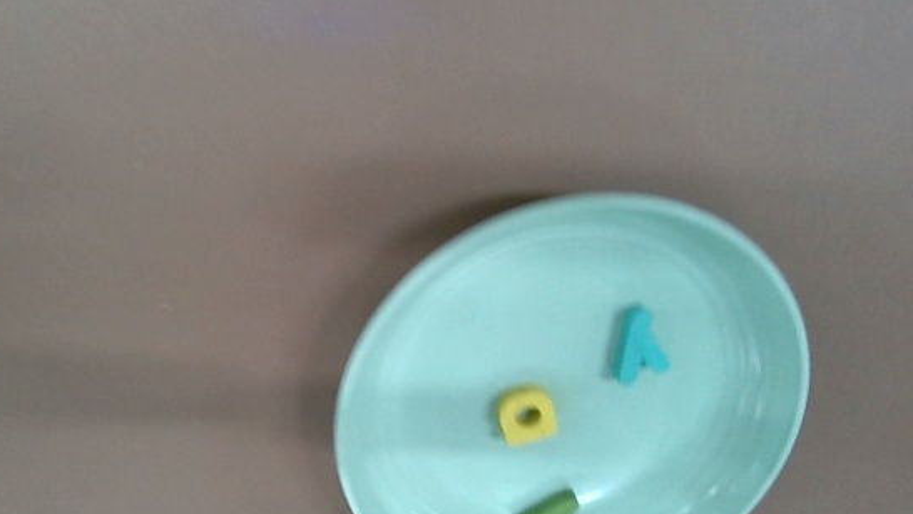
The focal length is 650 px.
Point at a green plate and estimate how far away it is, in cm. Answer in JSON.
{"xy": [711, 499], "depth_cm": 30.1}
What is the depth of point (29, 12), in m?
0.218
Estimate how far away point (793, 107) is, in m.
0.247
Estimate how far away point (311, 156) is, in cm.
24.3
